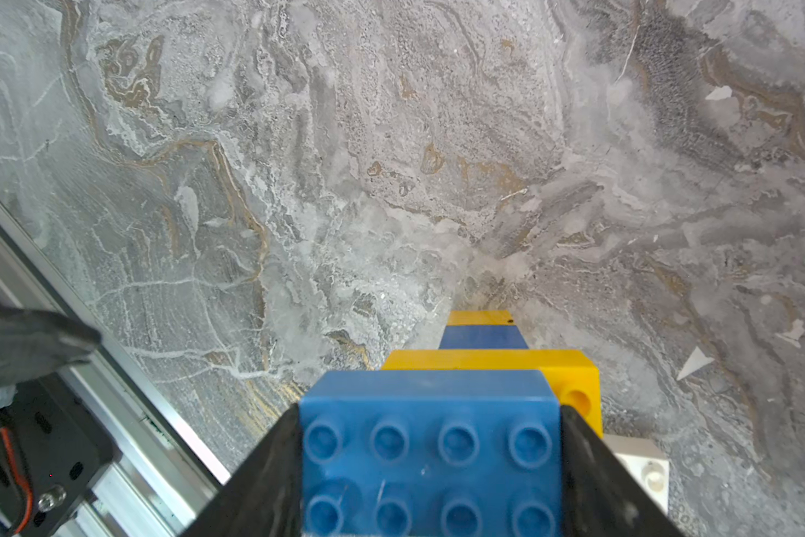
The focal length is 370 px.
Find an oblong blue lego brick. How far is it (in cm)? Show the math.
Pixel: (494, 470)
Edge pixels: (305, 457), (560, 457)
Span in the image = 560 - 305 = 255 px
Physical span: about 5.6 cm
Distance from the camera = focal length * physical span / span in the image = 370 * 5.6 / 255 = 8.1 cm
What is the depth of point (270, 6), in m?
0.230
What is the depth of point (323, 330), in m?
0.213
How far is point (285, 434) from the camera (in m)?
0.084
